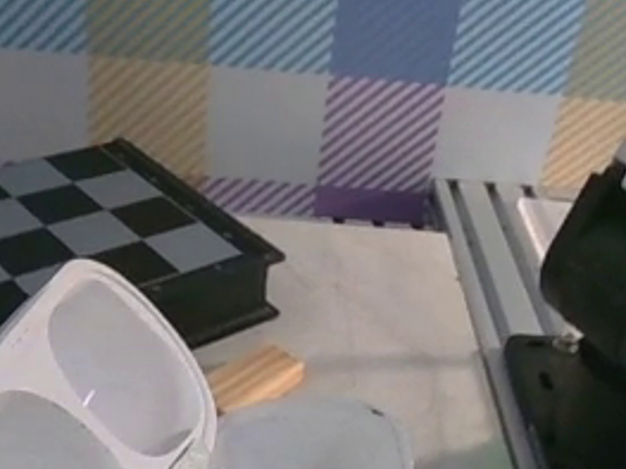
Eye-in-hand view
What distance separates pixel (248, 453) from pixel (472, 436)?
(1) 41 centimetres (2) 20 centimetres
1
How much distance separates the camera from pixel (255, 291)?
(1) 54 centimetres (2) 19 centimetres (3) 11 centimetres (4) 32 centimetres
1
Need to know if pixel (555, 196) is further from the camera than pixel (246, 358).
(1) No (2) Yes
2
